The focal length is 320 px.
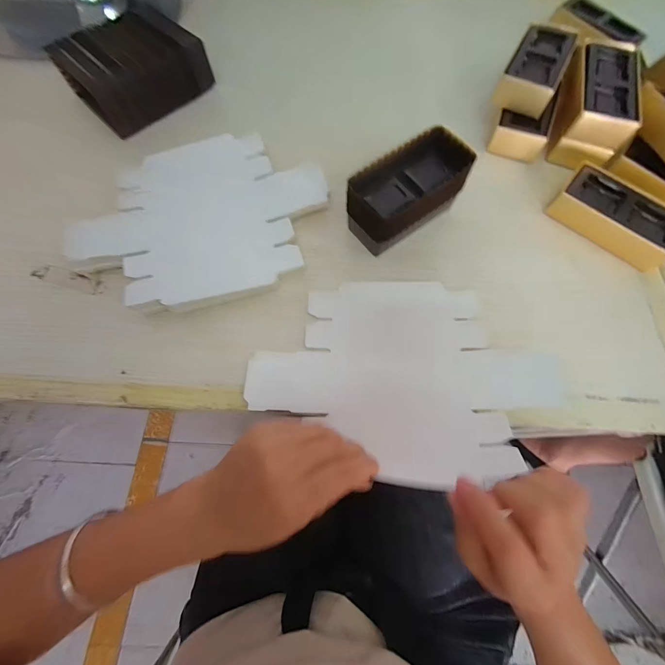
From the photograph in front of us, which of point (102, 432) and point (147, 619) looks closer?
point (147, 619)

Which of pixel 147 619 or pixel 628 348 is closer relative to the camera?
pixel 628 348

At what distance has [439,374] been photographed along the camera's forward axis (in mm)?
298

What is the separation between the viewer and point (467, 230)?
0.332 m

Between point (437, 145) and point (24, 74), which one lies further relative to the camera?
point (24, 74)

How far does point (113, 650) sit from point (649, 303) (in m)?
1.215

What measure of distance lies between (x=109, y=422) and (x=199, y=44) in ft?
3.568

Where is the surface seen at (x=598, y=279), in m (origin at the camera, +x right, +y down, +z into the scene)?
(0.267, -0.053, 0.313)

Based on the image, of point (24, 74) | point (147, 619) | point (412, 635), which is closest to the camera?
point (412, 635)

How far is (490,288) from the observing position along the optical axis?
0.307 meters

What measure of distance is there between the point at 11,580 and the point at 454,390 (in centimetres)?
35.2

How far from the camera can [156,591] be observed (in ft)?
2.788

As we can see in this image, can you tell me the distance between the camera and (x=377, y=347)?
302 mm

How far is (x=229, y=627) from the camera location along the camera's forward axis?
32.9cm

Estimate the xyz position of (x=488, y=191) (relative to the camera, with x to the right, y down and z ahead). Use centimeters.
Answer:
(17.6, -16.0, 35.5)

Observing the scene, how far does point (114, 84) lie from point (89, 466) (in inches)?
38.52

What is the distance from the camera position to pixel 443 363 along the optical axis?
29.7 centimetres

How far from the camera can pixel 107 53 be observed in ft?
1.136

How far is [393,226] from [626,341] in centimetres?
24.1

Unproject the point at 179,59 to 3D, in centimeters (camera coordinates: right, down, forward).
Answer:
(-17.4, -31.2, 36.9)

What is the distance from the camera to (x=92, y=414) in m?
1.031

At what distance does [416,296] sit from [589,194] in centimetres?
21.2

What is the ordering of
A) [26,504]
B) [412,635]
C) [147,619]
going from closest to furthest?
[412,635]
[147,619]
[26,504]
